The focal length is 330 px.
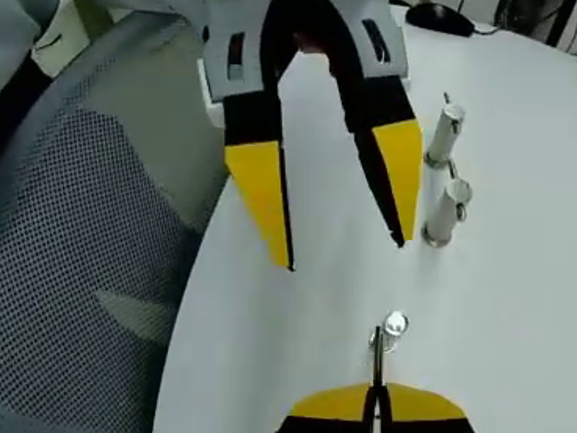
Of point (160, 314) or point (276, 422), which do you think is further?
point (160, 314)

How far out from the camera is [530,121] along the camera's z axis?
30.8 cm

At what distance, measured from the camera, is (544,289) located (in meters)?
0.21

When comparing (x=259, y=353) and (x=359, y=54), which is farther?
(x=259, y=353)

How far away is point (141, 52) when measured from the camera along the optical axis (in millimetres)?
253

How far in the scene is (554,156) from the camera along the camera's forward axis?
27.8 cm

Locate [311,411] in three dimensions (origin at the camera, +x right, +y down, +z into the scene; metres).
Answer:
(0.004, 0.054, 0.080)

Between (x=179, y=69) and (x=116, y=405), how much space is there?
29.4cm

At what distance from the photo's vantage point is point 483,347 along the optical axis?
19.7 cm

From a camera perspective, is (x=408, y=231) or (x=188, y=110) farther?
(x=188, y=110)

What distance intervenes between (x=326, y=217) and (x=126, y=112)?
19.8 cm

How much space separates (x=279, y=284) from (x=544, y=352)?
21.8 cm

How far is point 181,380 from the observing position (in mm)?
219

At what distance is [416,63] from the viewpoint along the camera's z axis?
37.6cm

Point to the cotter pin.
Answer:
[378, 363]

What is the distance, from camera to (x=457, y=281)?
227 mm

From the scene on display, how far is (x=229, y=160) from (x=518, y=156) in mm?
308

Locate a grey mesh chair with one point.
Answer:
[79,272]

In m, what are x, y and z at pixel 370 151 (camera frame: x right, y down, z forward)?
(0.032, -0.027, 0.129)
